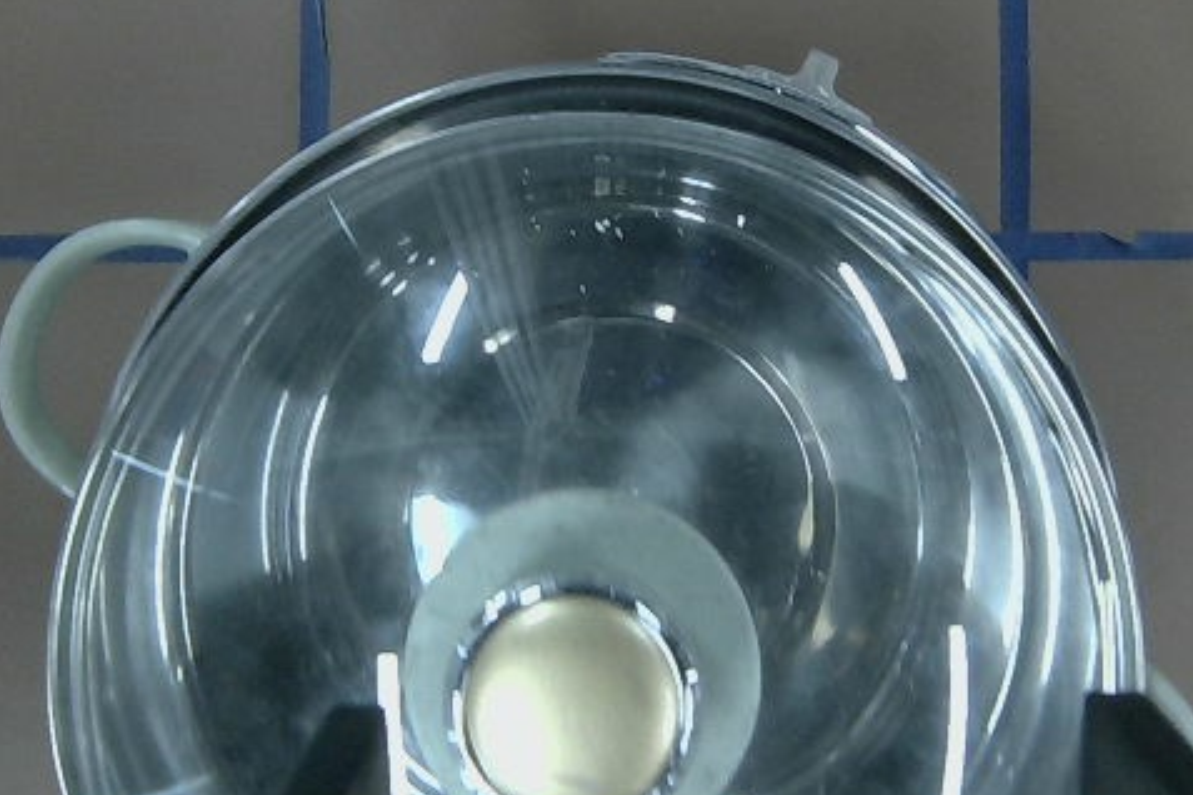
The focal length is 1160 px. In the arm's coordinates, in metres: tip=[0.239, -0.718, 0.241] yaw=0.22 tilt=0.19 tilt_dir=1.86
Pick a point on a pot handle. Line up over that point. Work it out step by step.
Pot handle: at (51, 453)
Spot straight below the gripper: (713, 641)
Offset right in the picture ≈ -0.155 m
Offset up in the picture ≈ 0.035 m
Picture right, in the arm's axes = (cos(yaw), sin(yaw)) = (cos(0.22), sin(0.22)) = (0.976, 0.218)
Picture up, in the arm's axes = (-sin(yaw), cos(yaw)) = (-0.218, 0.976)
Move = offset right × picture right + offset up × picture up = -0.155 × (0.976, 0.218) + 0.035 × (-0.218, 0.976) = (-0.159, 0.000) m
Target = tip + move = (0.239, -0.718) + (-0.159, 0.000) = (0.080, -0.718) m
Distance to move = √((-0.159)² + 0.000²) = 0.159 m
Lined up to begin with (within 0.02 m)? 0.159 ≥ 0.02, so no
